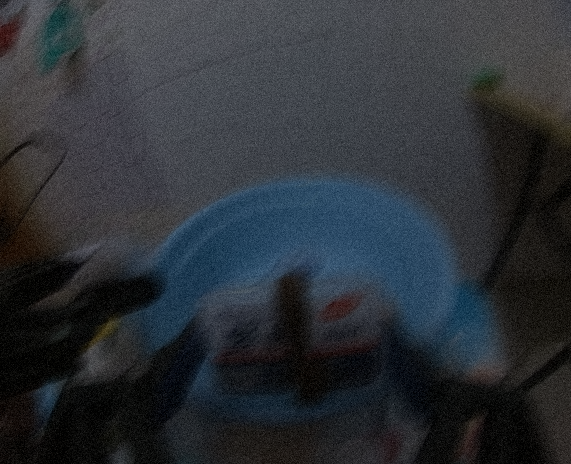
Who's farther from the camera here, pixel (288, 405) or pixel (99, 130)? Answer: pixel (99, 130)
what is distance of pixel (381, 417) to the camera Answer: approximately 5.8 in
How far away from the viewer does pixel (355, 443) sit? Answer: approximately 5.2 in
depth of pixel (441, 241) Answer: approximately 6.4 in
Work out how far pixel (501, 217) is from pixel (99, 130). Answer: approximately 53.1 in
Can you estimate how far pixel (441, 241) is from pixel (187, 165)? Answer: approximately 26.9 in
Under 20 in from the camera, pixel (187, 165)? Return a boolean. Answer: false
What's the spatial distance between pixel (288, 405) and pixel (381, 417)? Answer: approximately 4.4 in
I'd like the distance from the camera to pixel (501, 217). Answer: approximately 22.3 in
